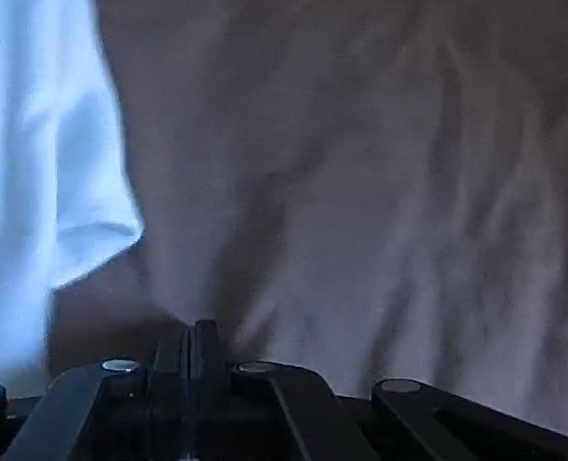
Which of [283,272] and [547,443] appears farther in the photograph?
[283,272]

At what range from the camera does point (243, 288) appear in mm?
158

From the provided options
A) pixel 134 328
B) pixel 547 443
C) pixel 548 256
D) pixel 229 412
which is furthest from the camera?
pixel 548 256

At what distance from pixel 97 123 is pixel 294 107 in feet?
0.182

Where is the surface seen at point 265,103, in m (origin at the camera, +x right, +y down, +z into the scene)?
(-0.005, -0.036, 0.179)

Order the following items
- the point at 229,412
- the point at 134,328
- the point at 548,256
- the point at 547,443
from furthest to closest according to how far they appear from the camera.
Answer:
the point at 548,256 > the point at 134,328 > the point at 229,412 > the point at 547,443

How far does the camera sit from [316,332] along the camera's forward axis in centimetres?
15.8

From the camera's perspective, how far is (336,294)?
0.163m

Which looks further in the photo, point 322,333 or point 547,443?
point 322,333

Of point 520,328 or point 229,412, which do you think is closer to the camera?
point 229,412

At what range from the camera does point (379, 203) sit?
176mm

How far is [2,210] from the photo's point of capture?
148mm

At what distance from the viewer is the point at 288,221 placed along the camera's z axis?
167 mm

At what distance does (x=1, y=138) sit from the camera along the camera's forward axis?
15.4cm

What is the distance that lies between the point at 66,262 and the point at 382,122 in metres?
0.097

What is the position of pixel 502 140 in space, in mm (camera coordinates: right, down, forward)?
(71, -27, 198)

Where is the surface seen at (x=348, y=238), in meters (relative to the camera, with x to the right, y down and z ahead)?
(0.017, 0.002, 0.170)

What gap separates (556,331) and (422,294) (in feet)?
0.153

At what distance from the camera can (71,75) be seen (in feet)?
0.544

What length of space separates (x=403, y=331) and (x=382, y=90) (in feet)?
0.240

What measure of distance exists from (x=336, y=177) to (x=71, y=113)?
0.240ft

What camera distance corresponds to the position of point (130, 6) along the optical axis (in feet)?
0.590

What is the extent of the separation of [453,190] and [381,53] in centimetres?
4.9
